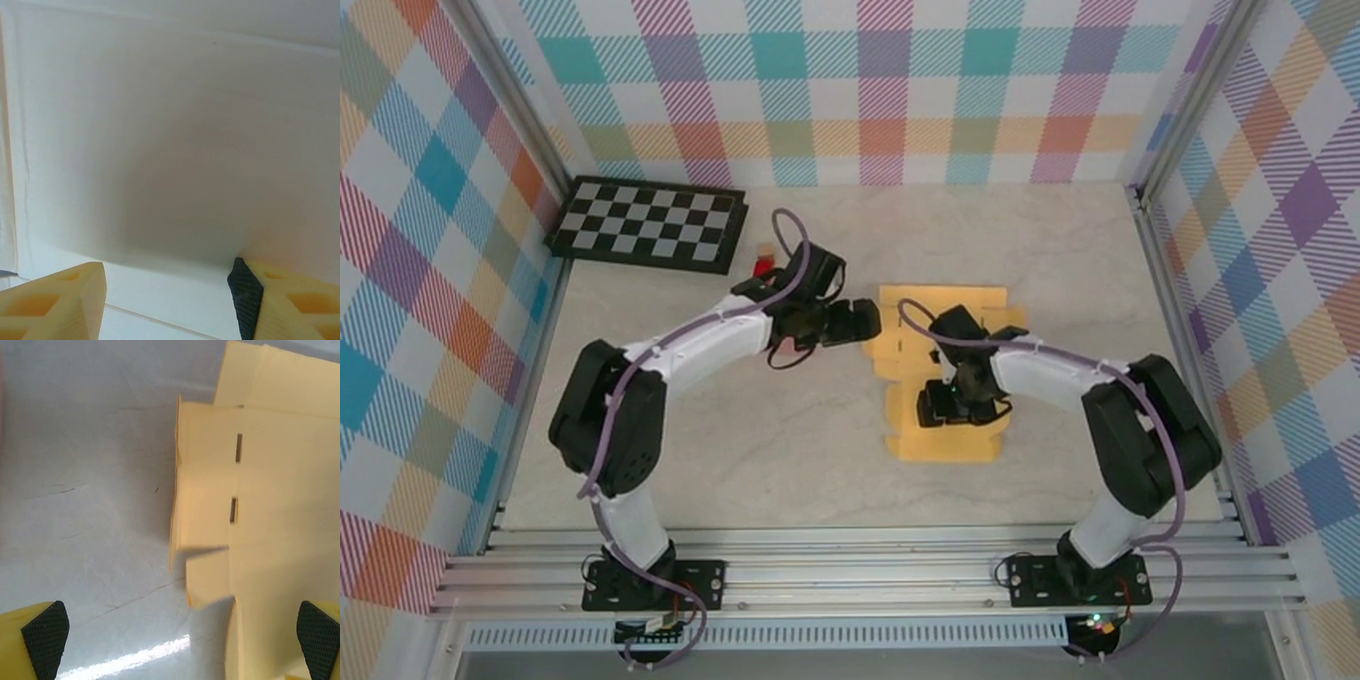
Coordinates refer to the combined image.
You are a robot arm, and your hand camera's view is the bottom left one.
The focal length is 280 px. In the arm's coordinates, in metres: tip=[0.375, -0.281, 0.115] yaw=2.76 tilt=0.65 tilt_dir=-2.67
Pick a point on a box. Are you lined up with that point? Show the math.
Box: at (297, 503)
Going straight down, the gripper lands at: (114, 568)
Offset right in the image ≈ 0.153 m
Offset up in the image ≈ 0.043 m
Image right, in the arm's axes = (cos(yaw), sin(yaw)) = (cos(2.76), sin(2.76)) = (-0.928, 0.372)
Image up, in the arm's axes = (-sin(yaw), cos(yaw)) = (-0.372, -0.928)
Move = offset right * image right + offset up * image up = 0.153 * (-0.928, 0.372) + 0.043 * (-0.372, -0.928) = (-0.158, 0.017) m
Target = tip + move = (0.375, -0.281) + (-0.158, 0.017) = (0.217, -0.264) m
Length of the move = sqrt((-0.158)^2 + 0.017^2) = 0.159 m
Lined up (within 0.02 m)? 0.159 >= 0.02, so no
